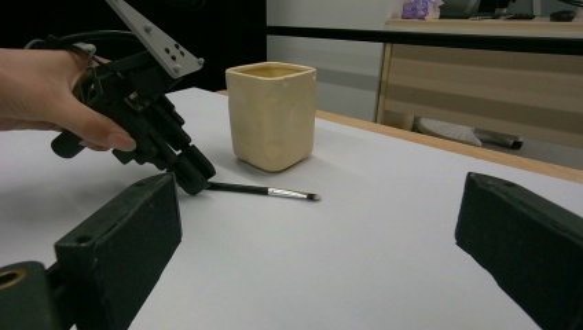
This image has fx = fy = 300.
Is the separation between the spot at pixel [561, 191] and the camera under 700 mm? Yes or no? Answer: yes
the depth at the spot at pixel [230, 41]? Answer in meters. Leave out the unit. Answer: 1.419
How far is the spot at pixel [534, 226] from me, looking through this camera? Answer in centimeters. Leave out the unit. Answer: 6.9
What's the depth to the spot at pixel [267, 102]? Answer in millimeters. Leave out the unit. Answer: 298
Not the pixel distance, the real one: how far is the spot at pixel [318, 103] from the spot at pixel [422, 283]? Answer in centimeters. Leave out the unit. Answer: 156.3
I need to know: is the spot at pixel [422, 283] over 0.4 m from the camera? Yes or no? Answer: no
